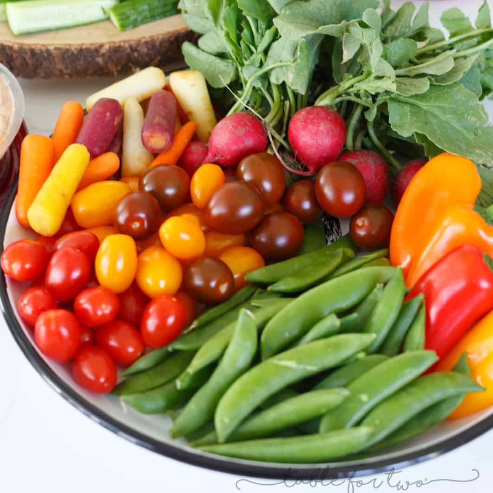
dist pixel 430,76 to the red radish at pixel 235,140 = 4.2in
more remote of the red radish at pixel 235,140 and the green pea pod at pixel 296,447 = The red radish
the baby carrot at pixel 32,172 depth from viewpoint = 23.3in
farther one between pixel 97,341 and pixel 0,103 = Pixel 0,103
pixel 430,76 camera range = 23.4in
